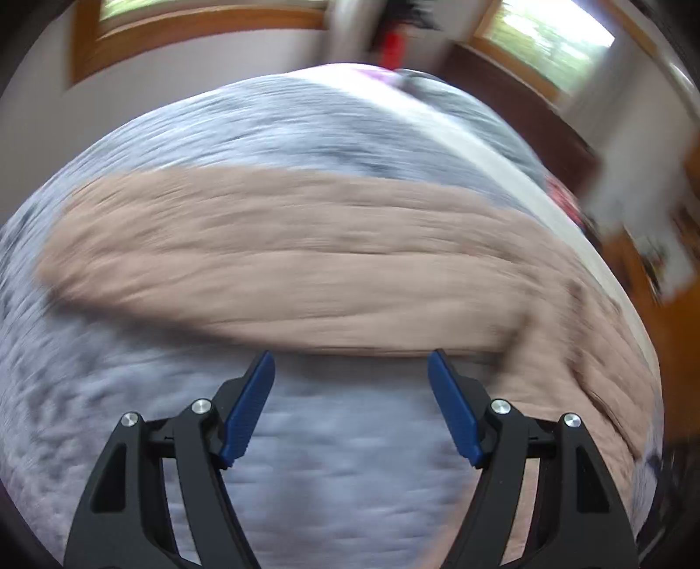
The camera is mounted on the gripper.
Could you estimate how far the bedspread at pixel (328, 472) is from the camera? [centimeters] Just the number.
12.8
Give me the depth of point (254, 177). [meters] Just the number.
0.207
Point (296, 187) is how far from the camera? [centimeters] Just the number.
21.4
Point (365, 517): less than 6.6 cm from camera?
No.
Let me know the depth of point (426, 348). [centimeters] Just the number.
17.1
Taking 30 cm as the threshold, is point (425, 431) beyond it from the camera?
No.
